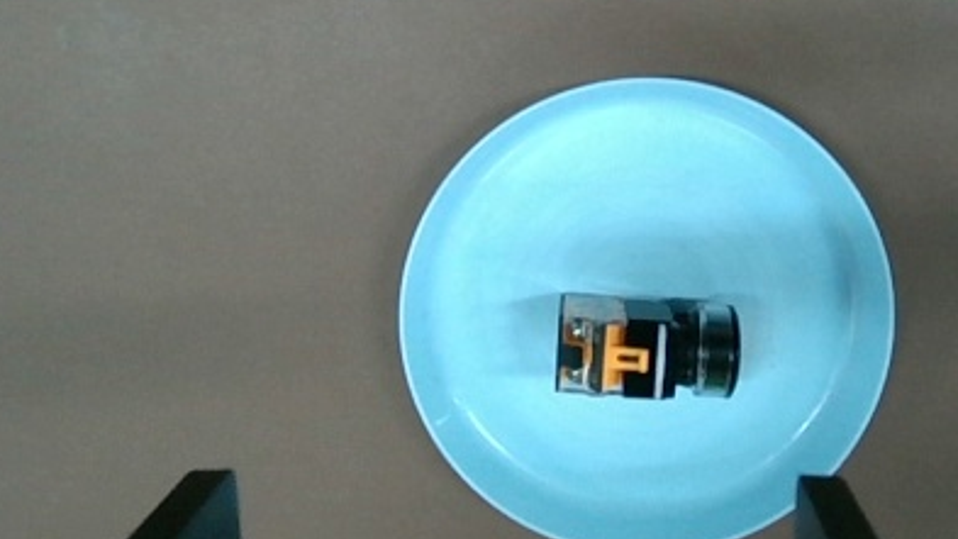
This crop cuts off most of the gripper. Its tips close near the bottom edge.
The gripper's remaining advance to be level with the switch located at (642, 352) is 172 millimeters.
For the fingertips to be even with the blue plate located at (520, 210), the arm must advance 204 millimeters.
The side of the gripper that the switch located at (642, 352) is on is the right.
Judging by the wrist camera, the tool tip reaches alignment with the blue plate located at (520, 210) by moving up.
